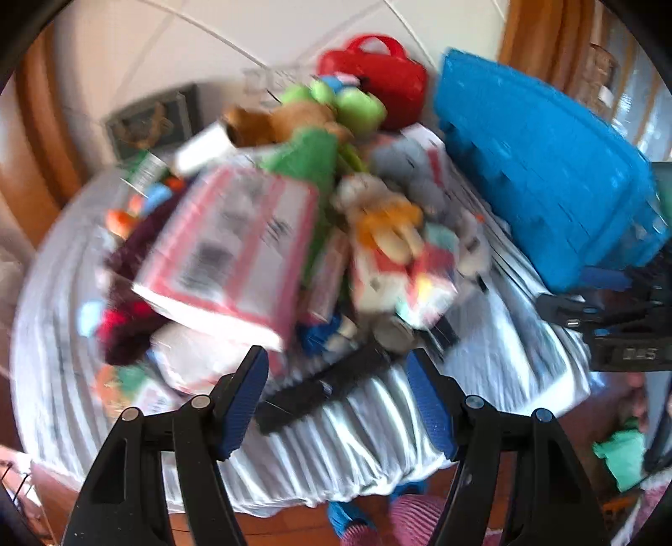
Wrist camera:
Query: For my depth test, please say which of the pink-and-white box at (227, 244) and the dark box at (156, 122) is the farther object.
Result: the dark box
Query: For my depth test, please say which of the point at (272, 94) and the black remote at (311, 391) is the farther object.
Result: the point at (272, 94)
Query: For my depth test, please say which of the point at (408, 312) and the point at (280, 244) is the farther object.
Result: the point at (408, 312)
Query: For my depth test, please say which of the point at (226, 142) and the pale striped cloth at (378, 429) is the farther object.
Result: the point at (226, 142)
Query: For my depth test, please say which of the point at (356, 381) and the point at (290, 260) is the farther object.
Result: the point at (356, 381)
